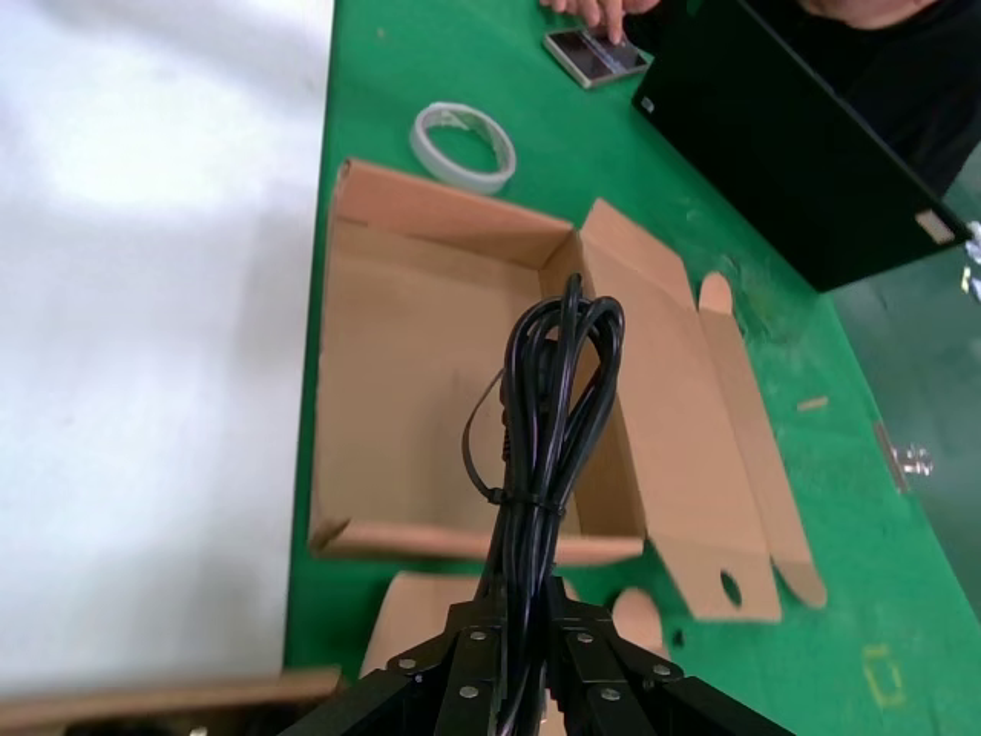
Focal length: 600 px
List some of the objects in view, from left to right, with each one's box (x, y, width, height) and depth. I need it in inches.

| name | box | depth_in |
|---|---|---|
| open brown cardboard box | [0, 669, 340, 67] | 8.7 |
| open brown cardboard box | [311, 161, 469, 460] | 16.9 |
| white tape roll | [409, 103, 108, 92] | 20.0 |
| smartphone | [544, 28, 106, 61] | 27.2 |
| black laptop | [633, 0, 337, 291] | 23.2 |

